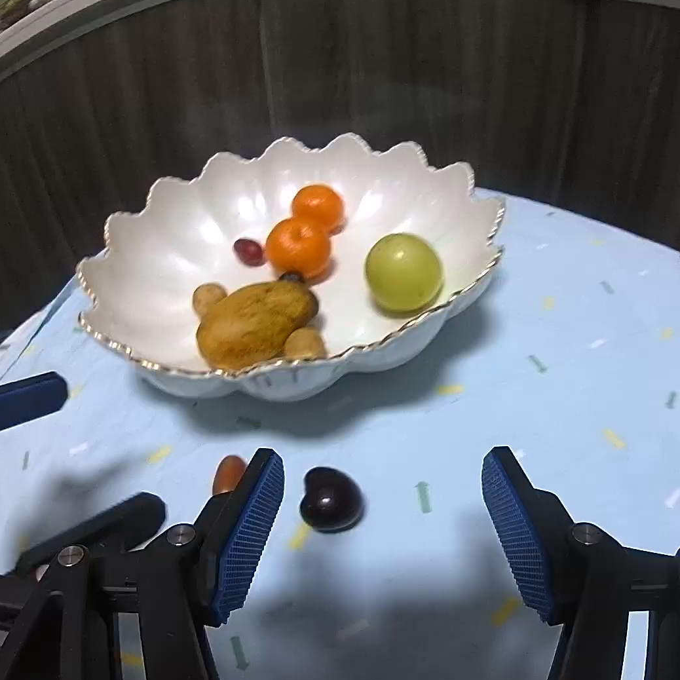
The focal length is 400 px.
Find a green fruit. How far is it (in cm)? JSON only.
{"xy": [403, 268], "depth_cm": 23.0}
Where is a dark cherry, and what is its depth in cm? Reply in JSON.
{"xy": [334, 504], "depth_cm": 15.9}
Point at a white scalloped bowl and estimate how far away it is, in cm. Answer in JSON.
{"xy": [170, 247], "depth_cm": 29.3}
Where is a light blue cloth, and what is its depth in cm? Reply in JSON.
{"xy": [381, 635], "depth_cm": 13.4}
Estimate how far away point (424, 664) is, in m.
0.124
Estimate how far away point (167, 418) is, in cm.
21.2
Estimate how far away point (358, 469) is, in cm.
19.2
